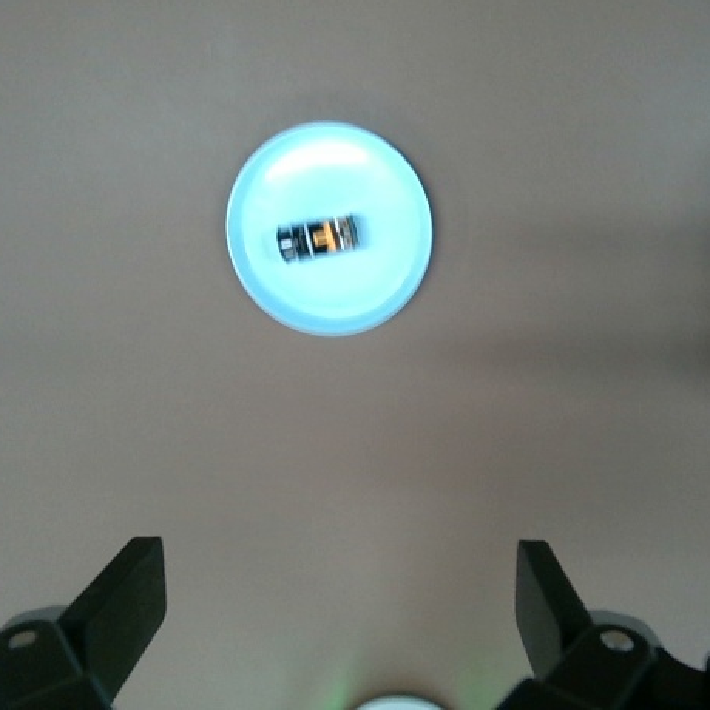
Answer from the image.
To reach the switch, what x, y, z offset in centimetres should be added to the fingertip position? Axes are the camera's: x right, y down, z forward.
(-3.9, -15.6, 35.5)
